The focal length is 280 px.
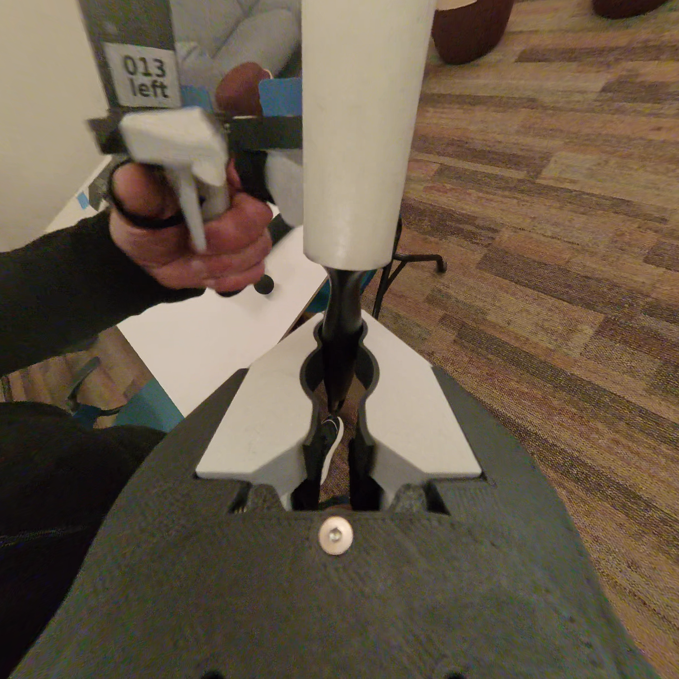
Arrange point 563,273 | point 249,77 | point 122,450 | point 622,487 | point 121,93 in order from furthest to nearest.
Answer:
point 249,77 → point 563,273 → point 622,487 → point 122,450 → point 121,93

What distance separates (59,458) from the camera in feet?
0.785

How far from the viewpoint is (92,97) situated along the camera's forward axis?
234.5cm

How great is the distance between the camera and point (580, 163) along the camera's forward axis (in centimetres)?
128.5

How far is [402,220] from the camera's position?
1.558m

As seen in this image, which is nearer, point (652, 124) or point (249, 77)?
point (652, 124)

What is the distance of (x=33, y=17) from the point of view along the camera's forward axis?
1.967 m

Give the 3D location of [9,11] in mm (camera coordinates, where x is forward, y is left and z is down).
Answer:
(1894, 2197, -2180)

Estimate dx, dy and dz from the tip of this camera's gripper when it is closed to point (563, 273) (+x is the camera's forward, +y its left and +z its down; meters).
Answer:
(1.001, -0.908, -0.252)

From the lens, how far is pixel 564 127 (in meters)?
1.374

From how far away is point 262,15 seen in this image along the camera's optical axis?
232.9cm

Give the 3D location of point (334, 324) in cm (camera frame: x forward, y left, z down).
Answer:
(10.7, 0.2, -0.6)

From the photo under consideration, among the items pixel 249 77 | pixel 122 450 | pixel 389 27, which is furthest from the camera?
pixel 249 77

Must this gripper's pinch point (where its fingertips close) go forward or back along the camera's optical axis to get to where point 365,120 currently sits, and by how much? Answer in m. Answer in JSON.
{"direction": "back", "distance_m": 0.082}

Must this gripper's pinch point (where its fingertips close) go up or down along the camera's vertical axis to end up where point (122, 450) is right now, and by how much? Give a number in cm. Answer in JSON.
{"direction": "down", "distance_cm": 13.2}

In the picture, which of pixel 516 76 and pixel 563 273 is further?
pixel 516 76

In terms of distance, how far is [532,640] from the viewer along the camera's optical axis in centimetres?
3.9

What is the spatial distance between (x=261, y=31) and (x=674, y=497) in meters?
3.559

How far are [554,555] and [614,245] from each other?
1545 mm

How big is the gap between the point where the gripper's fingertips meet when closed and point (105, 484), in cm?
27.0

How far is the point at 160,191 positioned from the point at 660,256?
1576mm

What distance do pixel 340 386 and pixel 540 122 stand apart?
2.004 meters

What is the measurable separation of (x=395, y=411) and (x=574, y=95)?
7.056 ft

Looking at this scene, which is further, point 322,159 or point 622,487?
point 622,487

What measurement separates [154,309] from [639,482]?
160.6 centimetres

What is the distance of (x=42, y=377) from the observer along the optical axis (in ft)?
7.756

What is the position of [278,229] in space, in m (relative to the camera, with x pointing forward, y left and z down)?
(0.778, 0.168, -0.301)
